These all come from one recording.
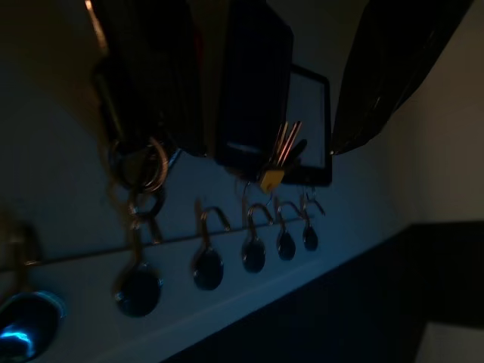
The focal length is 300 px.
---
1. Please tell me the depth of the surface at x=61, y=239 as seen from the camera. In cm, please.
10.9cm.
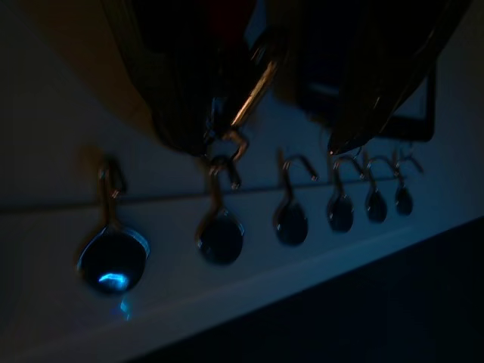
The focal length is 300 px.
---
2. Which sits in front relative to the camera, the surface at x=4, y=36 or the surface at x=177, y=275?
The surface at x=4, y=36.
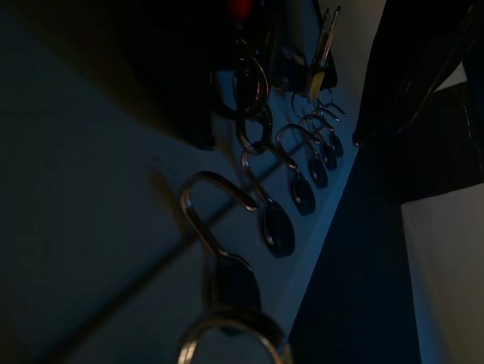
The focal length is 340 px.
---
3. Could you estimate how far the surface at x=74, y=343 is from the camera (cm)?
6.3cm.
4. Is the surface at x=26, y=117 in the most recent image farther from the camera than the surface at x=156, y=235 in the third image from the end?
Nope.
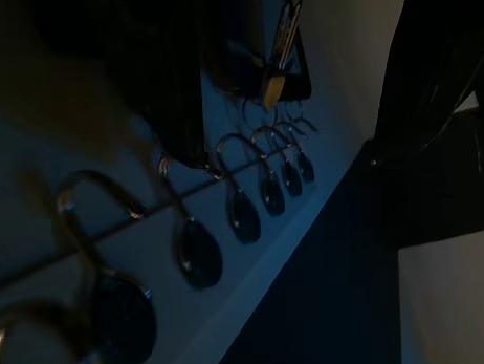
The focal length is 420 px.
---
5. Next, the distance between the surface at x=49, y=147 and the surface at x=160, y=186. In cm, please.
3.3cm.
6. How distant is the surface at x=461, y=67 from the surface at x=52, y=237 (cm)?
8.2cm.
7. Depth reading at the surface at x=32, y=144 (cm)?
8.1cm.
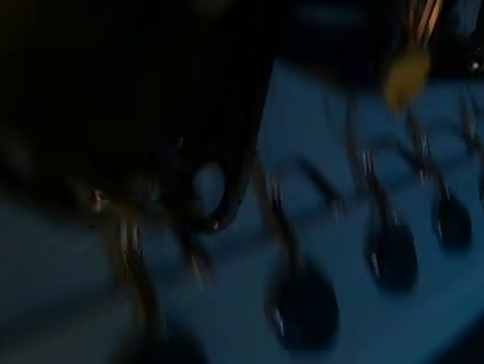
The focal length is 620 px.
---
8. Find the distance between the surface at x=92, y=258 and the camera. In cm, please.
11.4cm.
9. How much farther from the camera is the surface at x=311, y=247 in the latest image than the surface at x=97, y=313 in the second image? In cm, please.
6.1cm.
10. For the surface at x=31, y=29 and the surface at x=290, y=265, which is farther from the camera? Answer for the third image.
The surface at x=290, y=265.
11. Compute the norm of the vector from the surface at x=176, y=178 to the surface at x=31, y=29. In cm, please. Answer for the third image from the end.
4.7cm.
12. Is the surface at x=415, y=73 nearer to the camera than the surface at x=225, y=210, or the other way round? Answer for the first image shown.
The surface at x=415, y=73.
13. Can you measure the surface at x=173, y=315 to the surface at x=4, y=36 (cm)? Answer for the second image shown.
10.2cm.
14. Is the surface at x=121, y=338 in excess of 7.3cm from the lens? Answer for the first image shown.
Yep.
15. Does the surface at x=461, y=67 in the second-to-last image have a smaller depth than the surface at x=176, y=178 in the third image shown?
Yep.
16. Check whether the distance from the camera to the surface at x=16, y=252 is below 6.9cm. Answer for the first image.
Nope.
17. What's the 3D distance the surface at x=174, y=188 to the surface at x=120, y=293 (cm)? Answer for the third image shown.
3.2cm.
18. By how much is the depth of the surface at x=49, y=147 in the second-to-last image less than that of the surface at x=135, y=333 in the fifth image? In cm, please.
3.5cm.
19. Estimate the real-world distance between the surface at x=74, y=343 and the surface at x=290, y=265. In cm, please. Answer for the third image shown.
9.6cm.
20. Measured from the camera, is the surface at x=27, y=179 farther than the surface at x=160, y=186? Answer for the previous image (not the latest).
Nope.
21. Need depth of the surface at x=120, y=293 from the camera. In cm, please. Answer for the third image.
7.3cm.
